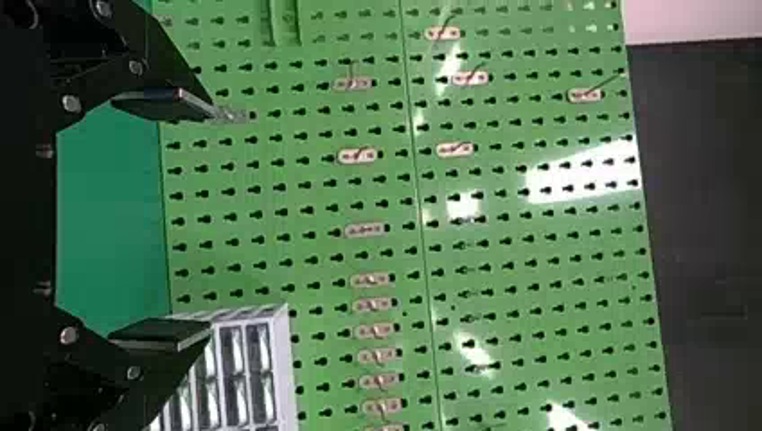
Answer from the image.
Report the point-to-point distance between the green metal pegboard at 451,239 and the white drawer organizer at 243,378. 0.457 meters
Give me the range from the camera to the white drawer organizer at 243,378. 0.595 meters
